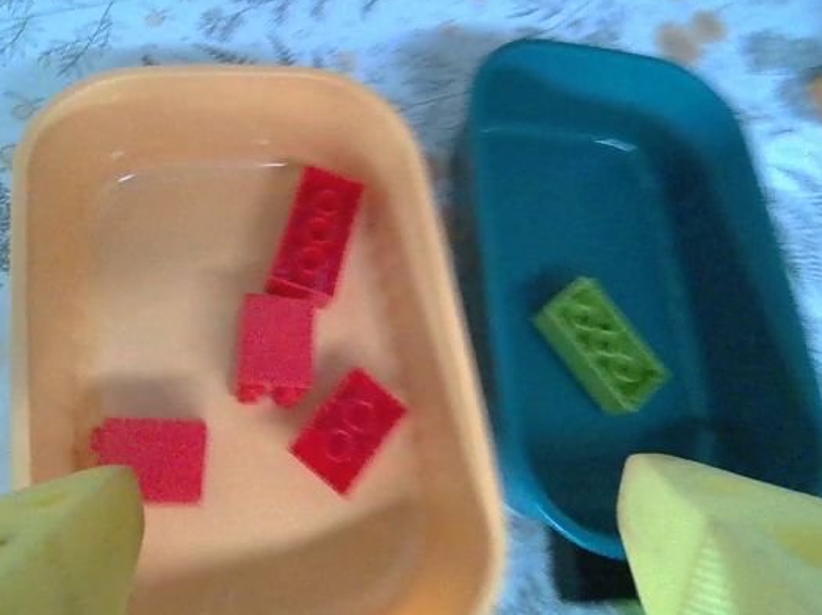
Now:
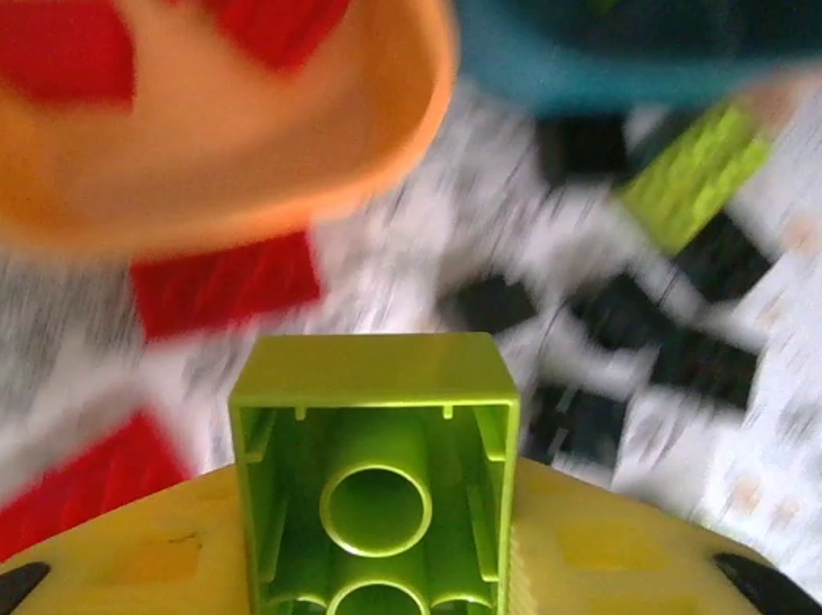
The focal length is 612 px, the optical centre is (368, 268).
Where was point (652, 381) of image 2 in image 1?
out of view
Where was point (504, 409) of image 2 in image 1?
moved
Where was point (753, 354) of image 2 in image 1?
out of view
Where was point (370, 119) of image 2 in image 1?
[410, 521]
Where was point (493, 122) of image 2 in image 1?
[514, 518]
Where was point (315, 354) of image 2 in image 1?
moved
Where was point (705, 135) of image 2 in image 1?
hidden
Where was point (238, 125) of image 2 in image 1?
[293, 523]
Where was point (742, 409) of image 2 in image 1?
out of view
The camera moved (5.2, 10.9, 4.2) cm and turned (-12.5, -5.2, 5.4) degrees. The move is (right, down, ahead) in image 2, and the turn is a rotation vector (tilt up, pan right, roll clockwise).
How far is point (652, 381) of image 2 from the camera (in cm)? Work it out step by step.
Match in image 1: out of view, so can't triangulate
Depth by eye ≈ 24.7 cm
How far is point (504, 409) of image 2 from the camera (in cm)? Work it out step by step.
Match in image 1: it moved, so can't triangulate
Depth by eye ≈ 7.0 cm
